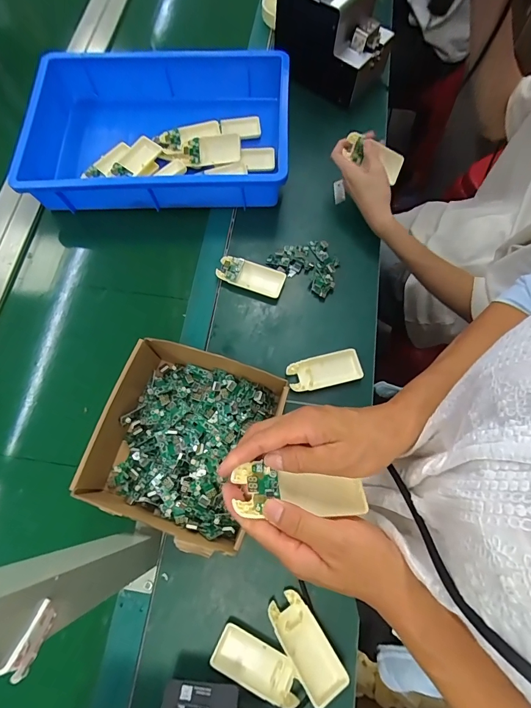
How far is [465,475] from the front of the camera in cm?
19.9

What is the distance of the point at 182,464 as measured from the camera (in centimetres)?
47.0

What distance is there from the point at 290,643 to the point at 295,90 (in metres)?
0.934

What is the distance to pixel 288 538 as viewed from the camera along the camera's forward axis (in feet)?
0.845

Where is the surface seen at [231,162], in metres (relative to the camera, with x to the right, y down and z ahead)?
(-0.060, -0.336, 0.655)

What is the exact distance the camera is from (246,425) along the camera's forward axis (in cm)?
49.5

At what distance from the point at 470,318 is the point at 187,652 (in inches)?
24.95

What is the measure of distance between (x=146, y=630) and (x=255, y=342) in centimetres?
38.3

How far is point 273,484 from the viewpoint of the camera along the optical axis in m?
0.285

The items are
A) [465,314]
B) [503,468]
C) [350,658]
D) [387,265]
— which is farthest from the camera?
[387,265]

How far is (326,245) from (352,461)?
0.437 m

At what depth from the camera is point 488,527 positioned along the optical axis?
16.5 centimetres

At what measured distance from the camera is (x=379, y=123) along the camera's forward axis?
0.770 metres

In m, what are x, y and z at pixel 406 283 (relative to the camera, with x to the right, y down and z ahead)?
(0.285, -0.142, 0.754)

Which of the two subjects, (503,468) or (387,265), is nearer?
(503,468)

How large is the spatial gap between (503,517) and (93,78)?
36.42 inches

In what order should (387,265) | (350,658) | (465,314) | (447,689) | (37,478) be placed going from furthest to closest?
(387,265) → (465,314) → (37,478) → (350,658) → (447,689)

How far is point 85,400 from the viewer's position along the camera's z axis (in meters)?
0.557

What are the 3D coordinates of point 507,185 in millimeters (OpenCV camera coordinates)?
(498, -346, 768)

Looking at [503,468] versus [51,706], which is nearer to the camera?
[503,468]

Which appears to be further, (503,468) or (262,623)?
(262,623)

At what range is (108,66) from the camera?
70.6 cm

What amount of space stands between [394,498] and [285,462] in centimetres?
9.4
